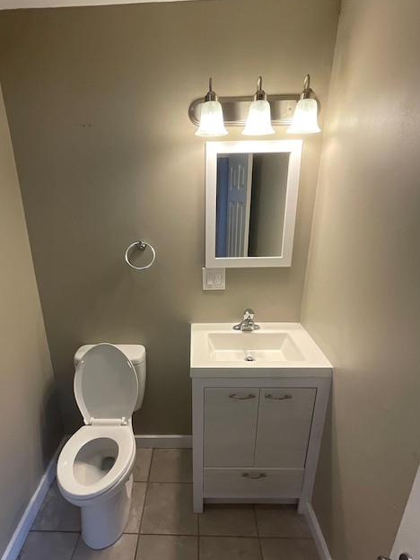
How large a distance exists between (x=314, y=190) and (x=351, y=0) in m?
0.68

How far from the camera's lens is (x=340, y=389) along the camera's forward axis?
133cm

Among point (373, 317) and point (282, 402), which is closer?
point (373, 317)

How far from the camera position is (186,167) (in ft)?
5.21

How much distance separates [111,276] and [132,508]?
1.25 meters

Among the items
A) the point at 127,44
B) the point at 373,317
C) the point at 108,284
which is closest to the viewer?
the point at 373,317

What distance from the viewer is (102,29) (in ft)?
4.68

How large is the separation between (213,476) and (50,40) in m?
2.12

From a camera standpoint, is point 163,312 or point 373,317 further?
point 163,312

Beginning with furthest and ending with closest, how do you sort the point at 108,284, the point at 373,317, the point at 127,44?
the point at 108,284
the point at 127,44
the point at 373,317

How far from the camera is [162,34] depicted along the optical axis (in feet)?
4.74

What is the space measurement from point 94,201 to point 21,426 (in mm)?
1179

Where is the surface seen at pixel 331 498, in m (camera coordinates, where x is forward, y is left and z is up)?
(1.36, -0.52, -0.94)

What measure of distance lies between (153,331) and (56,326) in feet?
1.84

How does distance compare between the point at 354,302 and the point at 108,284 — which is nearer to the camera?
the point at 354,302

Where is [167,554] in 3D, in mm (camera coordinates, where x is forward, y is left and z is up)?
(1395, 199, -1277)

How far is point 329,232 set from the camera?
1477 millimetres

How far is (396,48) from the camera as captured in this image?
102cm

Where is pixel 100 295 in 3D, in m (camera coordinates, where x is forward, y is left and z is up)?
(1.75, 0.61, -0.10)

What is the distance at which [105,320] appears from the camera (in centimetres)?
180

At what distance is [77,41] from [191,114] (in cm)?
56

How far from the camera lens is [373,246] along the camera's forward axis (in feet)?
3.61

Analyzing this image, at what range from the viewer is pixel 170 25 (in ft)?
4.72
